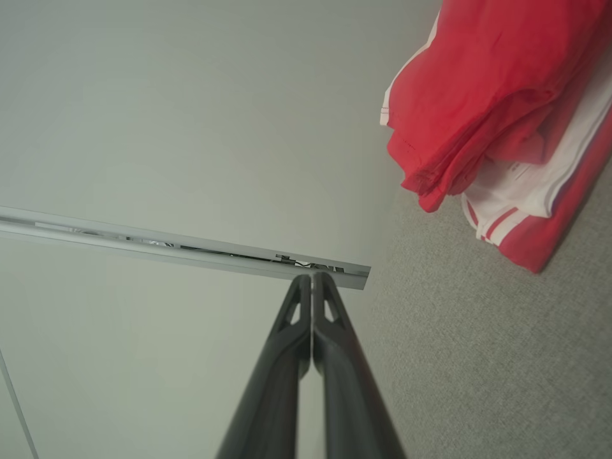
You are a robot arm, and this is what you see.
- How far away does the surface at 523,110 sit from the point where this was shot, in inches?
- It's roughly 7.0 in from the lens.
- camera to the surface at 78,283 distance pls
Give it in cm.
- Around 76.5 cm.
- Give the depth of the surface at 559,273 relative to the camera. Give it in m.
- I'd estimate 0.170 m.
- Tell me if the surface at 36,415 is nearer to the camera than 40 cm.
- No
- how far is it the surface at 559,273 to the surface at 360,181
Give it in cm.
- roughly 56.7 cm
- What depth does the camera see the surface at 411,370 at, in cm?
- It's 25.5 cm away.
